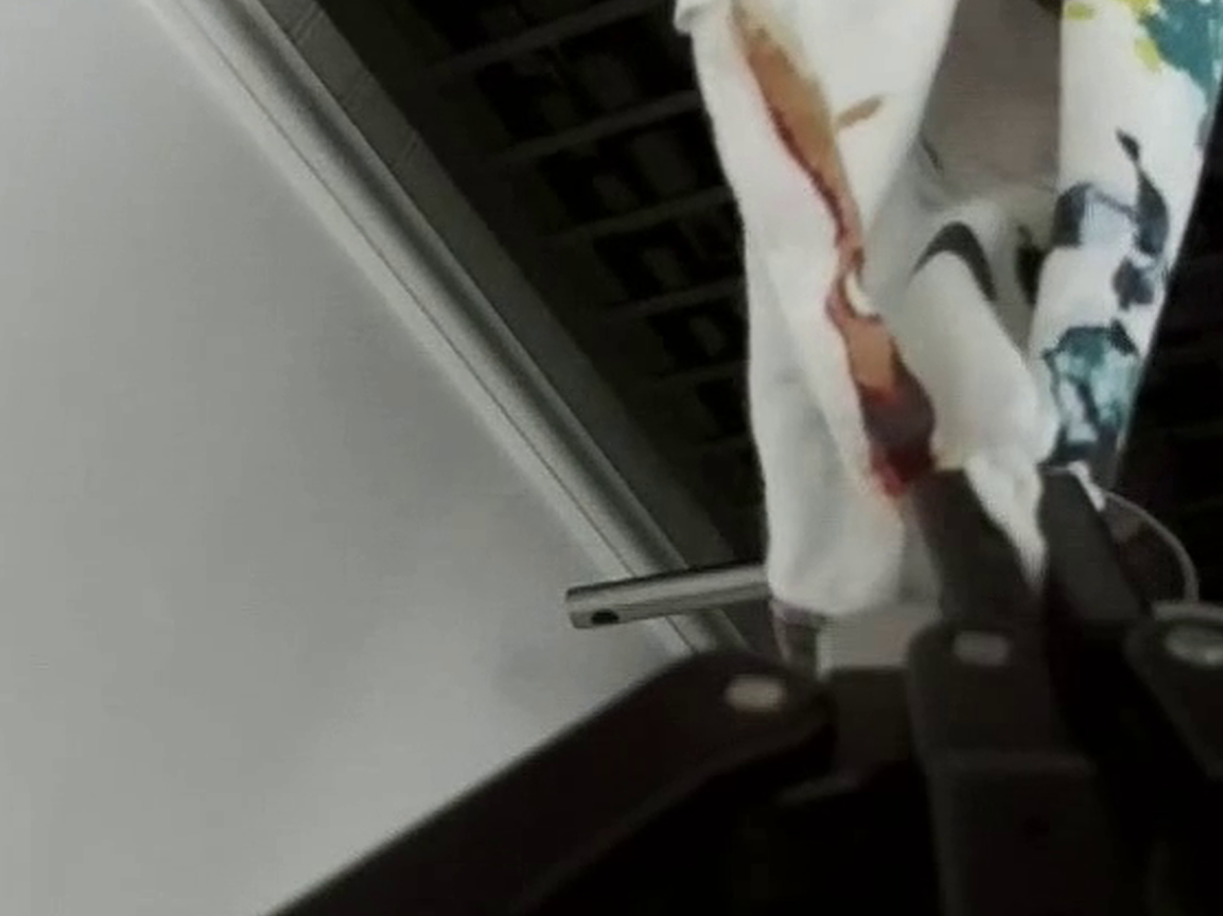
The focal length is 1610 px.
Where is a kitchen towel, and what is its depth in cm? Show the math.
Pixel: (967, 264)
Edges: (701, 88), (1211, 120)
Apparent size = √((1211 − 701)² + (120 − 88)²) = 511 px
Actual size ≈ 5.4 cm
Depth = focal length × actual size ÷ apparent size = 1610 × 5.4 ÷ 511 = 17.0 cm
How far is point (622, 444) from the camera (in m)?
0.936
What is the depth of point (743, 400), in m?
0.861
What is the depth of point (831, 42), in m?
0.152
